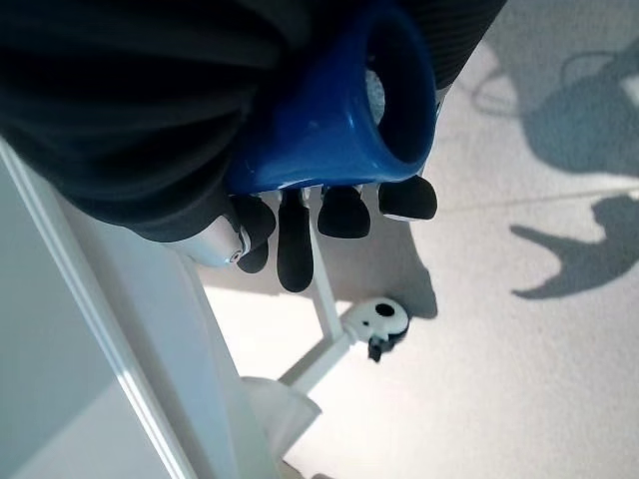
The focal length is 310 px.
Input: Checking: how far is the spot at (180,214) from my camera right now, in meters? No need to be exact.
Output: 0.07 meters.
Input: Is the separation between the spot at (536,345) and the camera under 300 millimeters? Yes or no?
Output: No.
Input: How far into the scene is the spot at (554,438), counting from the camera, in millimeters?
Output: 572 millimeters.
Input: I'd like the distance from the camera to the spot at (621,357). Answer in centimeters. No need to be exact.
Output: 45 centimeters.
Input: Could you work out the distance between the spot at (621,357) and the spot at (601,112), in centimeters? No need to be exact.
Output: 35 centimeters.
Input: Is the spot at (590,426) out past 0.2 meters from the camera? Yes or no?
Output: Yes.
